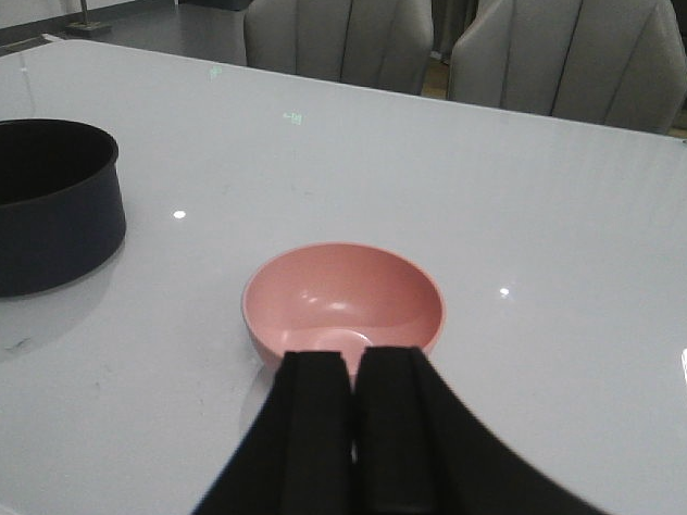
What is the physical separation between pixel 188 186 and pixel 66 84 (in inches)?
16.12

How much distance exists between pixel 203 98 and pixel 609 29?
857mm

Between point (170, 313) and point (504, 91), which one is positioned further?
point (504, 91)

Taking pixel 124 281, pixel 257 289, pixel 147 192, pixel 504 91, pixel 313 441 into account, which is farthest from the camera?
pixel 504 91

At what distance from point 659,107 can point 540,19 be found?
0.312m

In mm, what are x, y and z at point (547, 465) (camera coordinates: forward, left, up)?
(327, -122, -124)

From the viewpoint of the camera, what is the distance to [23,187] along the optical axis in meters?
0.523

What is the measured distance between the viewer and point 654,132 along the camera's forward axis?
42.12 inches

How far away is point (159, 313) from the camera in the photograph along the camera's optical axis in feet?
1.362

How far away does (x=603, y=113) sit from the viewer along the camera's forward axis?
1.156 meters

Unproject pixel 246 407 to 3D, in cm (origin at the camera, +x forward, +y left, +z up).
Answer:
(34.8, 6.3, -9.7)

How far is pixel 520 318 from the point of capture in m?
0.435

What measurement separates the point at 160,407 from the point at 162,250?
17.8 cm

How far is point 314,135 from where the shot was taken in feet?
2.375

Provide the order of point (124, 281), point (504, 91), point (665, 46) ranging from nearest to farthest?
point (124, 281)
point (665, 46)
point (504, 91)

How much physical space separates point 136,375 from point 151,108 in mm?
520

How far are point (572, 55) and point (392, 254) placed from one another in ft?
3.276

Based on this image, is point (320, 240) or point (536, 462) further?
point (320, 240)

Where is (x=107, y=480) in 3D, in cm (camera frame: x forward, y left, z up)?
(30.2, 13.1, -12.4)

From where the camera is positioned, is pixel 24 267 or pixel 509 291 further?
pixel 509 291

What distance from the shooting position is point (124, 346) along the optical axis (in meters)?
0.385

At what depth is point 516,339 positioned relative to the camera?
41.5cm

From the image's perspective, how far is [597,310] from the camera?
17.72 inches
